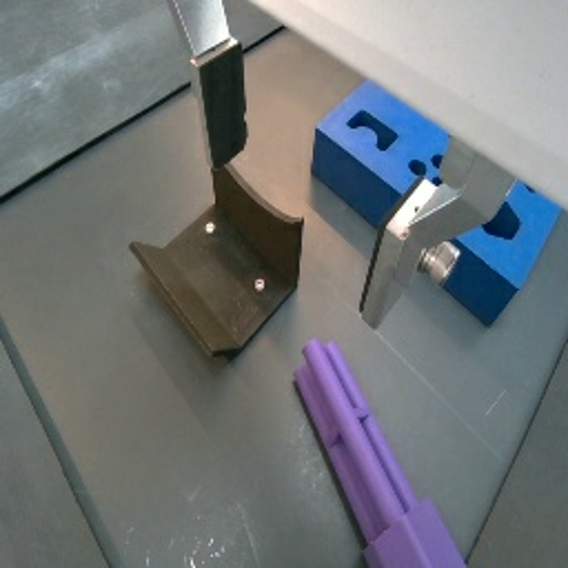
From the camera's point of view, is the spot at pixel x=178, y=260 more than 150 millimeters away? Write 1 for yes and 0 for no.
1
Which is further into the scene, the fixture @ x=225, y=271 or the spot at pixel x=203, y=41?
The fixture @ x=225, y=271.
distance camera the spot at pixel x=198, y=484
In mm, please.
264 millimeters.
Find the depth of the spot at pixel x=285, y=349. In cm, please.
31.5 centimeters.
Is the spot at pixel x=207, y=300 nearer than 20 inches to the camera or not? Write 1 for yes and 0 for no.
1
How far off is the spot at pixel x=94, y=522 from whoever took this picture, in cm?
25.2 centimeters.
